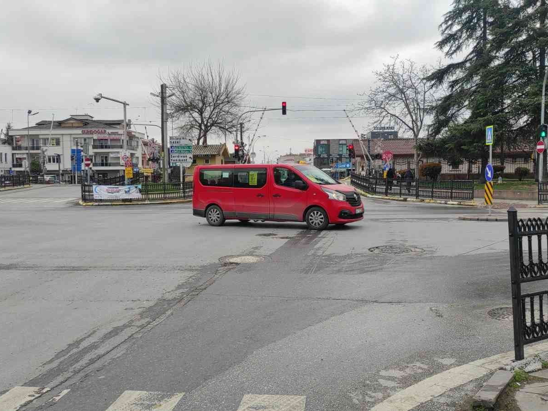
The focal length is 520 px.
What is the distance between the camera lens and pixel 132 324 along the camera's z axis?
608 cm

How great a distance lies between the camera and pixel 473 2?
40.0 metres

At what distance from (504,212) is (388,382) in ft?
63.0

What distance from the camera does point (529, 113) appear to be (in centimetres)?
3409

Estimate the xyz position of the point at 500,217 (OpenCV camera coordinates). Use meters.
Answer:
(7.93, 0.42, 18.13)

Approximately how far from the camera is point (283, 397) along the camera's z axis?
4.02 m

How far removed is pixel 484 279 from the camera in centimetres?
810

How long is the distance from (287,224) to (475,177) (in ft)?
123

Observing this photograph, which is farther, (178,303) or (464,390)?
(178,303)

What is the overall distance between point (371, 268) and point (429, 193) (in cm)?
2215

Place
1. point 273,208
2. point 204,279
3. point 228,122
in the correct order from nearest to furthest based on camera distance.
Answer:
point 204,279 → point 273,208 → point 228,122

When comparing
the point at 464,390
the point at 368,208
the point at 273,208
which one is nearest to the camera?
the point at 464,390

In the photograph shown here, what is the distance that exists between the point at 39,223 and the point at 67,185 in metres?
52.7

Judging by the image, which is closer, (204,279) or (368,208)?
(204,279)

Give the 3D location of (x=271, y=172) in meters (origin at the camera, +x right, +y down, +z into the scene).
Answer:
(-0.06, -0.99, 15.78)

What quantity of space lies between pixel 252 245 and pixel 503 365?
26.9 feet

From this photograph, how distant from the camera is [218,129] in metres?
60.7

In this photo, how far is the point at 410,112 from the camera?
49946mm

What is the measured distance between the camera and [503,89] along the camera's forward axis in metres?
36.1

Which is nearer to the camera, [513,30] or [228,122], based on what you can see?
[513,30]

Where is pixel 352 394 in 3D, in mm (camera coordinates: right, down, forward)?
(612, 1471, 4040)

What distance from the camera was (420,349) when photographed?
16.6 ft

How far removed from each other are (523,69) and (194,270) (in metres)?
34.3
